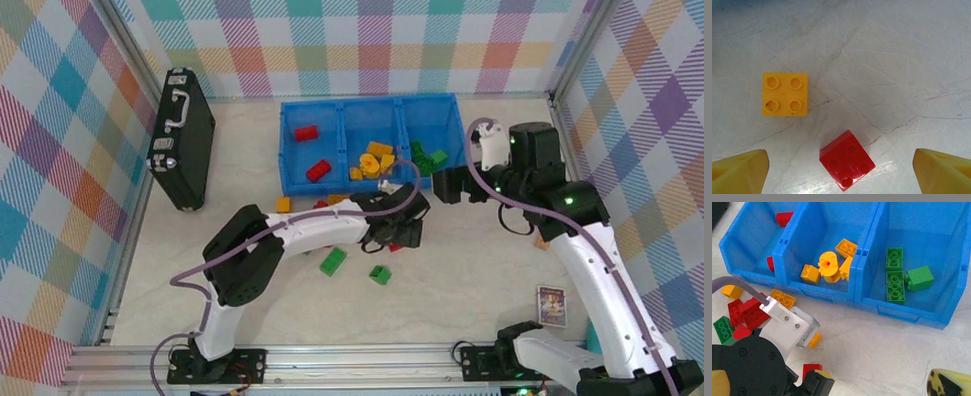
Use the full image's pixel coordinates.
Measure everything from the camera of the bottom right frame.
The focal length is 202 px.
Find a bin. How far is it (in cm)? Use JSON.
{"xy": [903, 309], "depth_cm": 33.1}
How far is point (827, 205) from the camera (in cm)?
46.7
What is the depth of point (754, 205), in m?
0.477
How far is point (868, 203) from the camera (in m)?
0.425
